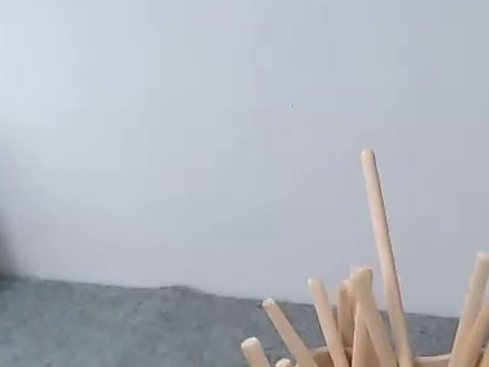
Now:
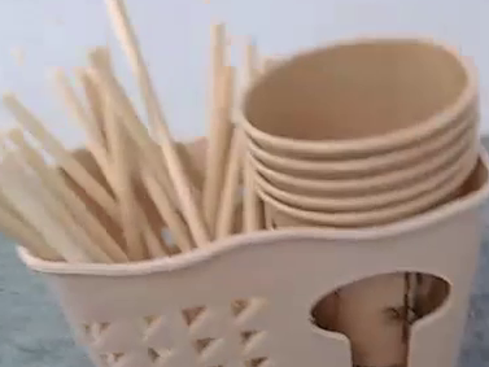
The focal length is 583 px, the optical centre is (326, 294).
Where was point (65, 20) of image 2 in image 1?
[303, 187]
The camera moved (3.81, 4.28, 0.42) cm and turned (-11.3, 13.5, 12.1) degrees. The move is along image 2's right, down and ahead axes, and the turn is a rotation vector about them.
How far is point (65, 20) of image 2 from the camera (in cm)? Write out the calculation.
Match in image 1: (303, 187)
Lens distortion: small
Corrected for the turn = (303, 187) rotated by (11.3, -13.5, -12.1) degrees = (119, 78)
Parallax in y = 78 − 20 = 58 px
Pixels from centre = 78 − 294 = -216 px
Depth = (focal length × move down − pixels from centre × move ahead) ÷ parallax = (583 × 4.28 − (-216) × 0.42) ÷ 58 = (2495.24 − (-90.72)) ÷ 58 = 2585.96 ÷ 58 = 44.6 cm
